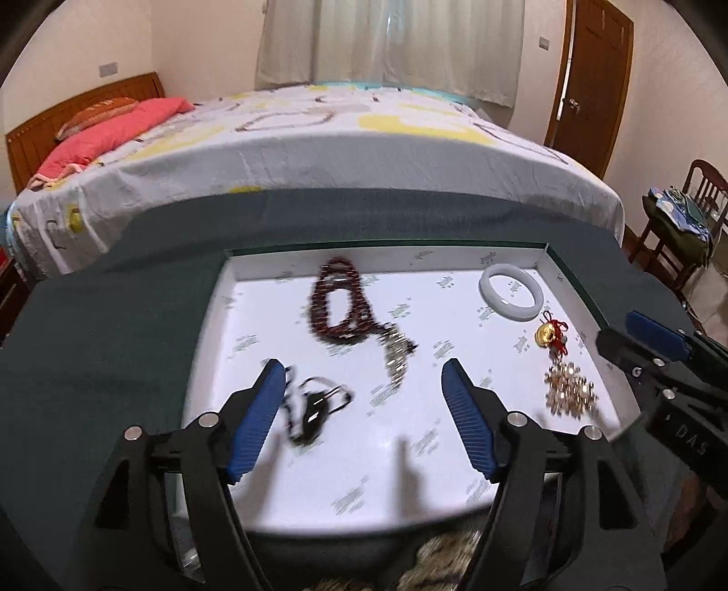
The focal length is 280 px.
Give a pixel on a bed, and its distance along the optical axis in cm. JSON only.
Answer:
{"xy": [319, 150], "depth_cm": 40.9}

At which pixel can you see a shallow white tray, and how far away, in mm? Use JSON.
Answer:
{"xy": [255, 291], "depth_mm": 235}

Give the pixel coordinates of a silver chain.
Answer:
[397, 353]

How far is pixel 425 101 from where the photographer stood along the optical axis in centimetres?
97.0

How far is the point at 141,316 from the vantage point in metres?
0.207

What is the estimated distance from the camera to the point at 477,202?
40.6 centimetres

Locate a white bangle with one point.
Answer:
[512,292]

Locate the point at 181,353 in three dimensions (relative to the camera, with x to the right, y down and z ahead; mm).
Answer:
(-146, 48, 186)

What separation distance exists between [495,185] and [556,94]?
1926 millimetres

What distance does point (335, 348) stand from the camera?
0.657 feet

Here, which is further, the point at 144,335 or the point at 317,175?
the point at 317,175

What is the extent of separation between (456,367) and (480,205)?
1.217ft

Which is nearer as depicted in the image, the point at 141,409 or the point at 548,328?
the point at 141,409

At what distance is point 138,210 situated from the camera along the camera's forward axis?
0.425m

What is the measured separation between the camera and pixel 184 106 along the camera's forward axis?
0.995 m

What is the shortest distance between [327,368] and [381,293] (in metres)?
0.084

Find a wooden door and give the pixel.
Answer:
[587,77]

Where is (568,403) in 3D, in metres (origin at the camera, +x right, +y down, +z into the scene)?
(0.154, 0.083, 0.158)

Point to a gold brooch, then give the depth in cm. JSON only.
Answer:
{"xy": [569, 389], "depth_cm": 16.1}

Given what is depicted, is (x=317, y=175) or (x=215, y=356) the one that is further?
(x=317, y=175)

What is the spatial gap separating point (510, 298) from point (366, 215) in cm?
20.9

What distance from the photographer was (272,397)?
0.327 ft

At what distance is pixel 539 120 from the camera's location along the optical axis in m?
1.469
